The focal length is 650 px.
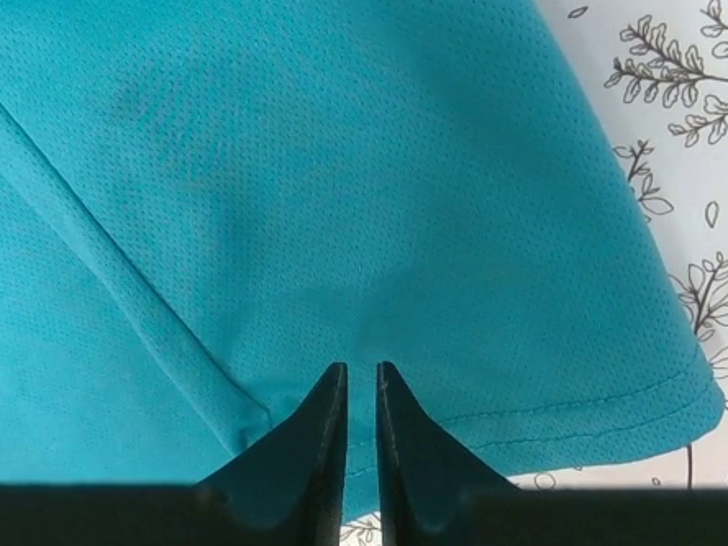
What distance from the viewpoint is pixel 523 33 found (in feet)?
0.38

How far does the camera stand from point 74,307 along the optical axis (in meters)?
0.17

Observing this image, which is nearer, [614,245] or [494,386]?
[614,245]

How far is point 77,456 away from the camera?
194 mm

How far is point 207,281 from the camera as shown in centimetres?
15.4

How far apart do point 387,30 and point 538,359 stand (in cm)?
8.0

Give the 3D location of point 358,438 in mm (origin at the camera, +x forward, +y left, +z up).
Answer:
(165, 1, -43)

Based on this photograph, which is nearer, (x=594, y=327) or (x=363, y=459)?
(x=594, y=327)

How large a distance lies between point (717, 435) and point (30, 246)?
0.586 ft

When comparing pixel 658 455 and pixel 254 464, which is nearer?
pixel 254 464

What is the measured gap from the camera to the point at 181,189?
145 mm

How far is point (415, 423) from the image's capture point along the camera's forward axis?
0.10 m

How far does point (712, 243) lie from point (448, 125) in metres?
0.06

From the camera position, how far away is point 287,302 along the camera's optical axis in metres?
0.15

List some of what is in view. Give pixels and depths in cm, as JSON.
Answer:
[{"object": "flat fabric", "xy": [251, 138], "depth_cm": 13.8}]

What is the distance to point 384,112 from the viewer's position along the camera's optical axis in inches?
5.16

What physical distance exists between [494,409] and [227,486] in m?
0.09

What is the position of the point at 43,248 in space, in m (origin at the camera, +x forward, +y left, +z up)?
(0.160, 0.080, 0.006)
